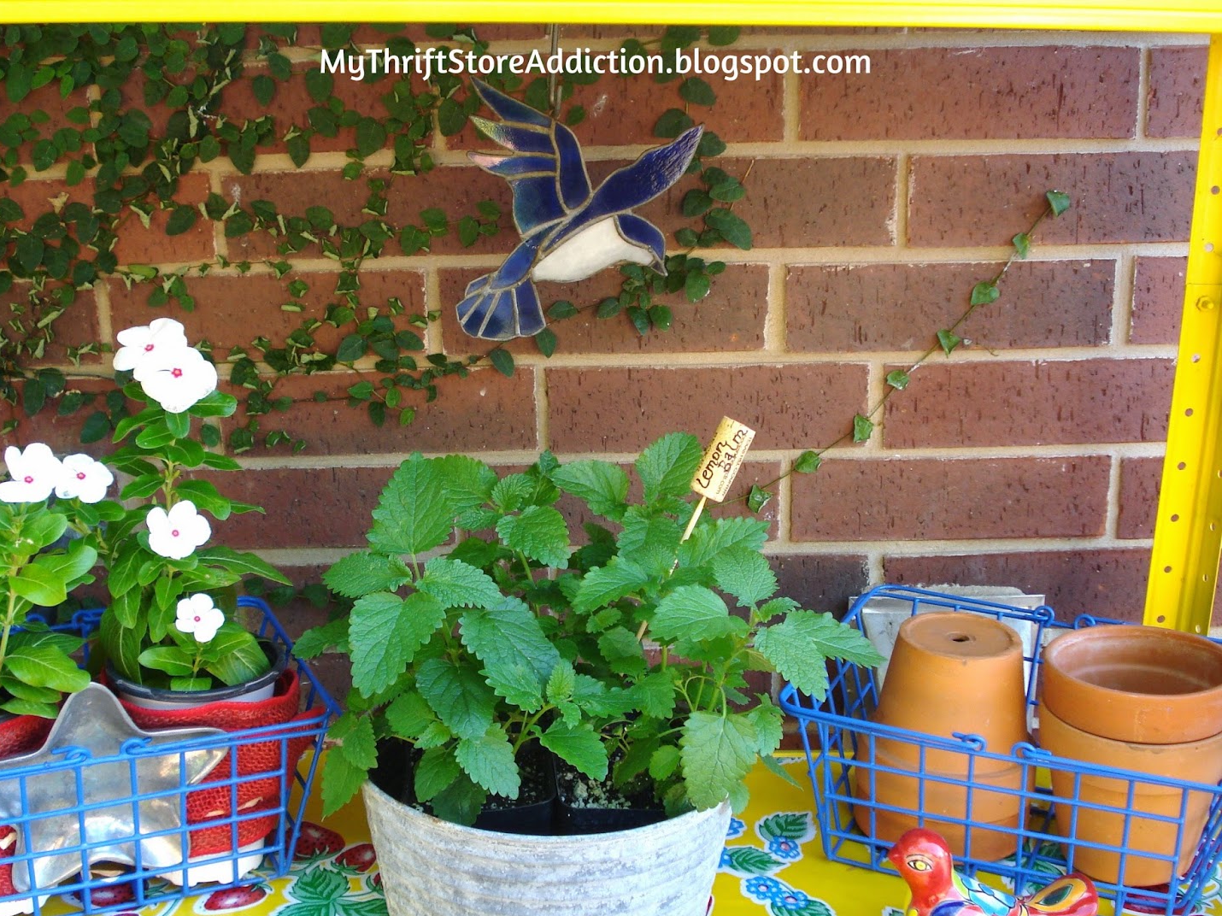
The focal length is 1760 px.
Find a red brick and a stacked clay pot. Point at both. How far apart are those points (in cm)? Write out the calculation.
Red brick: pixel (978, 93), depth ≈ 111.0 cm
Stacked clay pot: pixel (943, 707), depth ≈ 96.6 cm
Gap in the image plane ≈ 37.5 cm
Depth gap = 111.0 − 96.6 = 14.4 cm
Straight-line distance = √(gap in the image plane² + depth gap²) = √(37.5² + 14.4²) = 40.2 cm
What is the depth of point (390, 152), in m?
1.125
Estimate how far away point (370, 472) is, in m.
1.177
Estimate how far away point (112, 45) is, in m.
1.100
